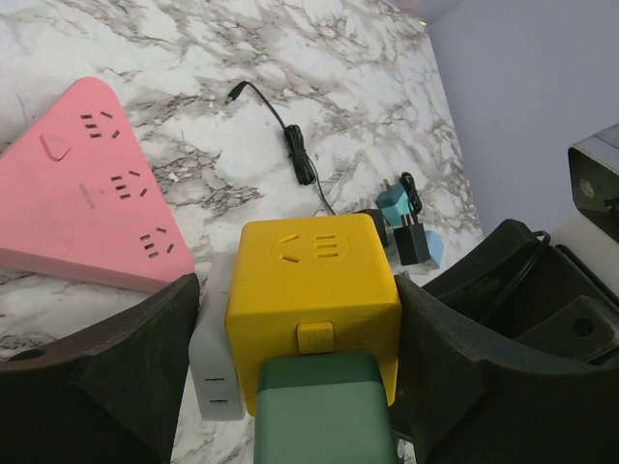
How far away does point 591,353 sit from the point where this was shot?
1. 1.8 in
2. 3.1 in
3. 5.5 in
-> 3
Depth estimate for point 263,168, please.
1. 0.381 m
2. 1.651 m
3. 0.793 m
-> 1
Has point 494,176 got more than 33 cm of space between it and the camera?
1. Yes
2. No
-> 1
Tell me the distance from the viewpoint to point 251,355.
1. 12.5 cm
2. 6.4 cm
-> 1
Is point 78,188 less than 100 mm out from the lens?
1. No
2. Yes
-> 1
